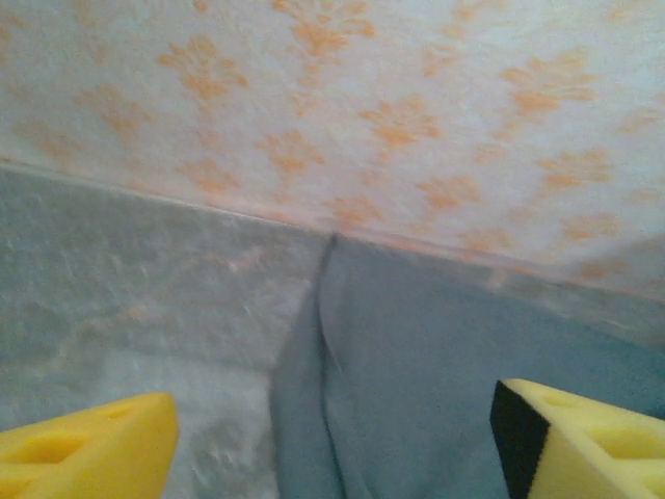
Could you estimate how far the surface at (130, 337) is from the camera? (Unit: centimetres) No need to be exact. Depth: 34 centimetres.
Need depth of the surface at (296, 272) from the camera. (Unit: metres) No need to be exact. It's roughly 0.40 metres from the lens.
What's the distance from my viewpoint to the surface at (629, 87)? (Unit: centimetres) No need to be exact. That's 24 centimetres.
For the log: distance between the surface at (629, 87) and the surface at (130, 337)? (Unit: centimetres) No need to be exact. ~40 centimetres
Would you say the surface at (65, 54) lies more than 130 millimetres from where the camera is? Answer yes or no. Yes
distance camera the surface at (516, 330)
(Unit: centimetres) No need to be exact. It's roughly 43 centimetres from the lens.
